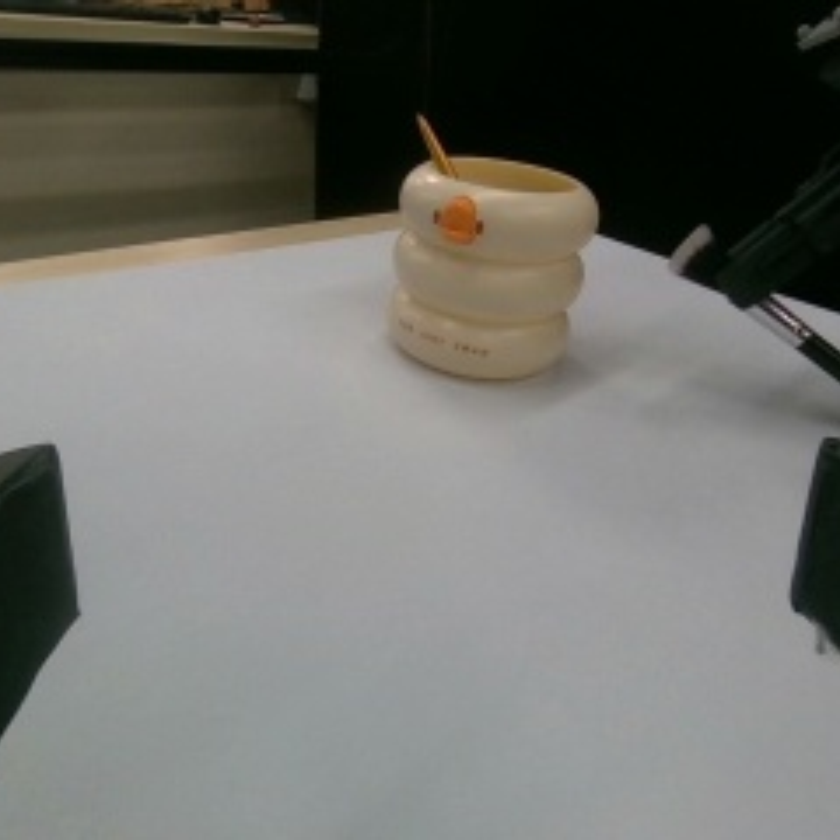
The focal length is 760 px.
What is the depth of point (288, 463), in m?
0.319
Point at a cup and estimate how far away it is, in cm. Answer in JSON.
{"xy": [502, 218], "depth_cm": 35.4}
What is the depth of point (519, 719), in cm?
21.6
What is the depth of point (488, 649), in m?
0.238
